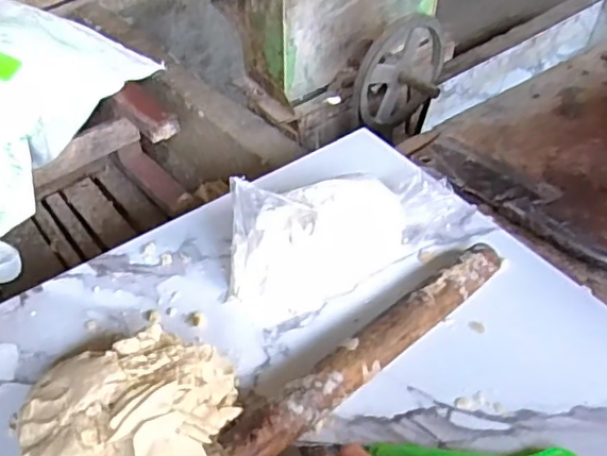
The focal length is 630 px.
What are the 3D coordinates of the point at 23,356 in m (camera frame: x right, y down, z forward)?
(-0.248, 0.114, 0.540)

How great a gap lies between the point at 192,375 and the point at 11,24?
789 millimetres

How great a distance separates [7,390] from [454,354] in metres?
0.38

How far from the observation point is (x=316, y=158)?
0.70m

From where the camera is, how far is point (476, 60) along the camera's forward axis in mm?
2108

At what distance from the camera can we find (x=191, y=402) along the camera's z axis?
1.498ft

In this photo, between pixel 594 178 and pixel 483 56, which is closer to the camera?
pixel 594 178

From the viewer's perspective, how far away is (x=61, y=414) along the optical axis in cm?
45.1

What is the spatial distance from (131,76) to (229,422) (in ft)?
2.59

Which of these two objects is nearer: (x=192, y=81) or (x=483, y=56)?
(x=192, y=81)

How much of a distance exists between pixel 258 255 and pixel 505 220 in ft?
0.84

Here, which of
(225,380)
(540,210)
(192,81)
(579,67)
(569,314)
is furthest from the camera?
(192,81)

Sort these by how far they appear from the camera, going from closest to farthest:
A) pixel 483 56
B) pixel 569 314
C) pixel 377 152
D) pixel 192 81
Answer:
pixel 569 314 < pixel 377 152 < pixel 192 81 < pixel 483 56

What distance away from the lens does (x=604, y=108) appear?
0.80 meters

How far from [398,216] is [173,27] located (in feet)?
4.25

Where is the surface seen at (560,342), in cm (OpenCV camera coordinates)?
(21.1, 9.5, 54.7)

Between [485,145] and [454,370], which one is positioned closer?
[454,370]

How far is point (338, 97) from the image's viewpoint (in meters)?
1.10

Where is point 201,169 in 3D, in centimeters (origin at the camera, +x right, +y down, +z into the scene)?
(-21.1, -11.9, 128.4)

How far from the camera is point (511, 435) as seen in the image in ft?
1.61

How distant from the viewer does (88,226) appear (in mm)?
1182

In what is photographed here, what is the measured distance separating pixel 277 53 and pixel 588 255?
597mm

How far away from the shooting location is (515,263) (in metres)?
0.60
